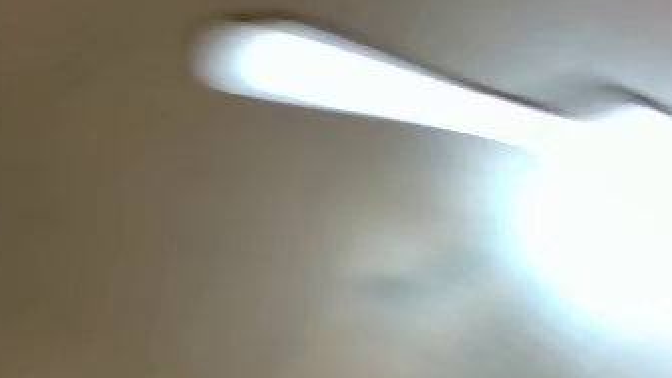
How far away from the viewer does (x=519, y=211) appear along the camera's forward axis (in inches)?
9.02

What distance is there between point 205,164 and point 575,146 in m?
0.12

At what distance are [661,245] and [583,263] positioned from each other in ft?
0.09

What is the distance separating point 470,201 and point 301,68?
0.07 metres

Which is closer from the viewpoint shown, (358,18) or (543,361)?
(358,18)

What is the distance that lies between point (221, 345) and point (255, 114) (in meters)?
0.09

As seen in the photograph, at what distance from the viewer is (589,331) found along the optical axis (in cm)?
25.4

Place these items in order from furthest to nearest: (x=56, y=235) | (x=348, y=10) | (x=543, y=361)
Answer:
(x=543, y=361) > (x=56, y=235) > (x=348, y=10)

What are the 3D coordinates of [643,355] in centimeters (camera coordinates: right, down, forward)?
(12.2, 6.6, 26.1)

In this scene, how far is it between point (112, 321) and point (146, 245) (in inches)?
1.44

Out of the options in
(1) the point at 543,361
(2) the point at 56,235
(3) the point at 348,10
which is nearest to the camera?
(3) the point at 348,10

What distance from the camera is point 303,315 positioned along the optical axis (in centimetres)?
24.2

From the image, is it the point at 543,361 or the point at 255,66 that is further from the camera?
the point at 543,361

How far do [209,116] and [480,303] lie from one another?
12.2cm

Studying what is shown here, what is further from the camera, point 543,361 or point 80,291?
point 543,361

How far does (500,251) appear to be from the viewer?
23.5cm

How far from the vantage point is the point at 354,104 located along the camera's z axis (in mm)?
208

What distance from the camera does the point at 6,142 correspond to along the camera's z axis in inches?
8.06

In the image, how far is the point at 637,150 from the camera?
222 millimetres

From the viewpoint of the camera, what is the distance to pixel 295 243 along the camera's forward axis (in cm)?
22.8

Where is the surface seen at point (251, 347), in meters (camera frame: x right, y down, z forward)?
(-0.033, 0.061, 0.246)

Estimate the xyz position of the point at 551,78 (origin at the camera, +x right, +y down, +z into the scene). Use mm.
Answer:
(68, -35, 210)

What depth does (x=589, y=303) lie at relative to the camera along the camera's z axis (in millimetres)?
248
